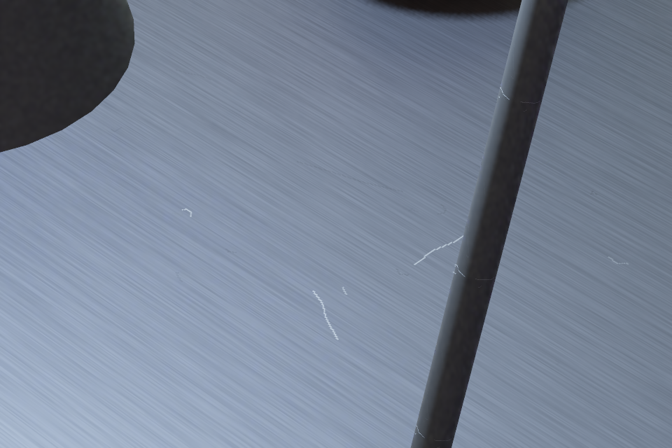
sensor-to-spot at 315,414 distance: 0.944 meters
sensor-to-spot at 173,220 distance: 1.032 meters
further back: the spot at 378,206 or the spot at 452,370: The spot at 378,206
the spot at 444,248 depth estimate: 1.011 meters
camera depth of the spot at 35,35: 0.641 meters
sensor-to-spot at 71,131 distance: 1.078 meters
